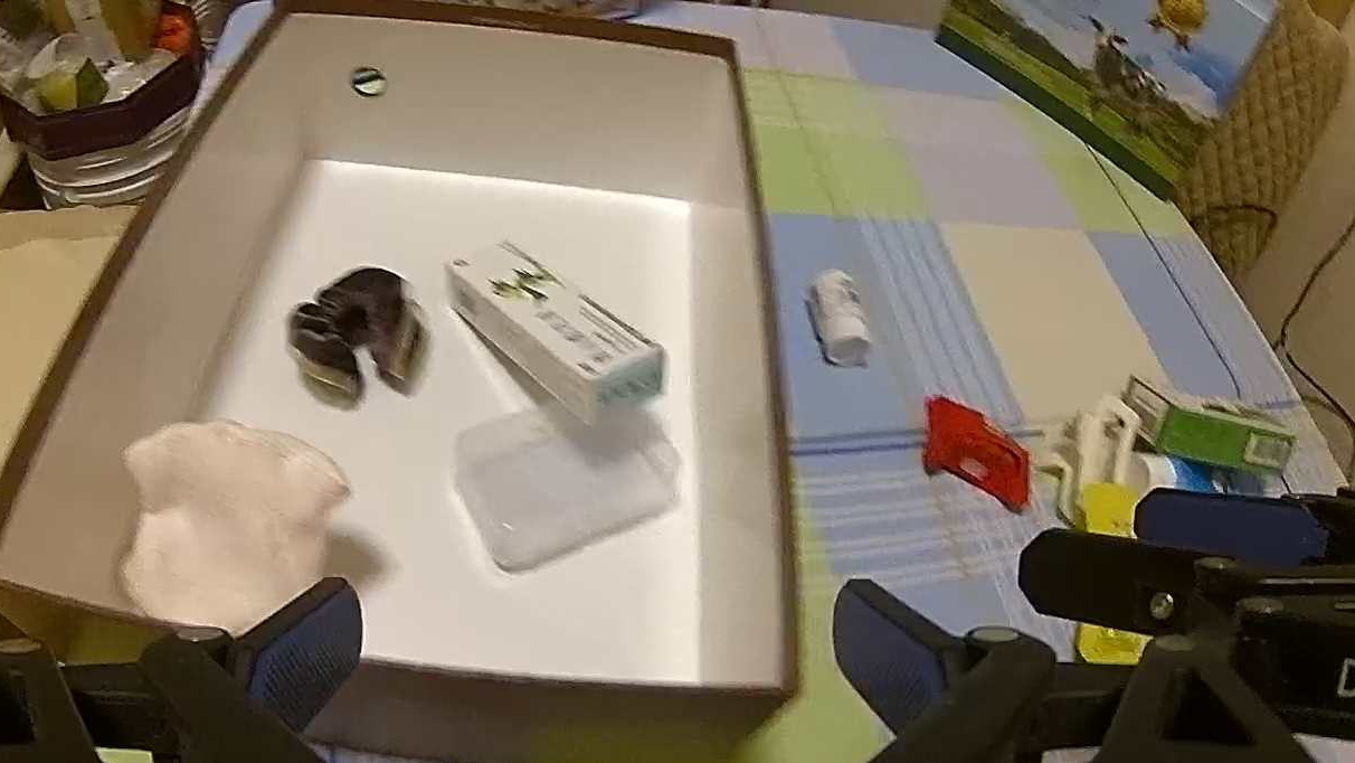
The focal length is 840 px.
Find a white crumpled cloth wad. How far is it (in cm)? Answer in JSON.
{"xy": [228, 527], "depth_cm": 27.0}
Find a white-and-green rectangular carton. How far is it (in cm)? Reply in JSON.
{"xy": [552, 327], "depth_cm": 35.3}
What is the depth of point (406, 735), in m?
0.250
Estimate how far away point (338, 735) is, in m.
0.262
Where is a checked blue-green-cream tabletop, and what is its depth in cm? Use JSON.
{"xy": [976, 203], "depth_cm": 54.2}
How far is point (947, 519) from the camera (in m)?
0.378
